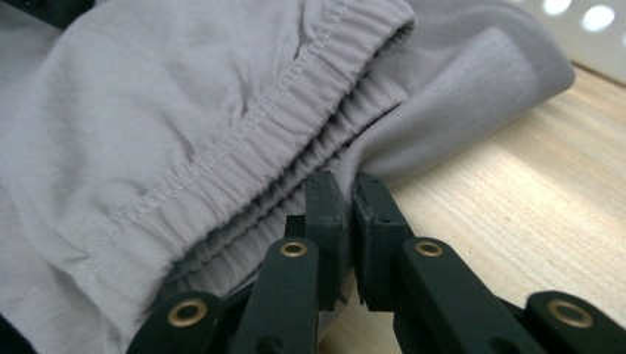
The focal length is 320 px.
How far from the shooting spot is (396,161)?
0.100 m

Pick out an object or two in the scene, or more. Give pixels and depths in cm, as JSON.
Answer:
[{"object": "elastic waistband", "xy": [296, 103], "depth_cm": 9.6}]

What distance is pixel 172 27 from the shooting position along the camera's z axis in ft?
0.413

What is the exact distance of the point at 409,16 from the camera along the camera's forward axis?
9.5 centimetres

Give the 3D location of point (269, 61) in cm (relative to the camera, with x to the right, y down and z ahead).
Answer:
(-1.4, -3.7, 10.1)

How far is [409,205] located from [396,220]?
0.040m

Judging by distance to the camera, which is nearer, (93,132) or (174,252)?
(174,252)

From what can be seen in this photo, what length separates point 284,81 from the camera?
0.096m

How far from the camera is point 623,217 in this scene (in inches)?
4.24

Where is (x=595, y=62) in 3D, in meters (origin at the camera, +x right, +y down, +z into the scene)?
(0.114, -0.046, 0.128)

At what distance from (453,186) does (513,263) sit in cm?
3.2

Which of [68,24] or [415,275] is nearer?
[415,275]

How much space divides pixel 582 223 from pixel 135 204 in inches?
5.59

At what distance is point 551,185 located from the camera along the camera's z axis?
11.5 centimetres

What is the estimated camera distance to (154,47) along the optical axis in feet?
0.402

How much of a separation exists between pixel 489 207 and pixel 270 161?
79 mm

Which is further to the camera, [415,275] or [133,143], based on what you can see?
[133,143]

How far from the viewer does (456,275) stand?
0.062 metres
